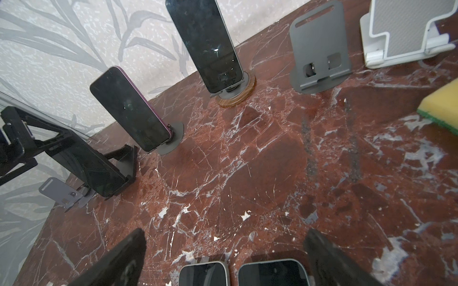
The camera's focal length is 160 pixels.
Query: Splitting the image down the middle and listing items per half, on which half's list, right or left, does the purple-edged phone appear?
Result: Left
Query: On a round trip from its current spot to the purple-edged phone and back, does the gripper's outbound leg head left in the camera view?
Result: Yes
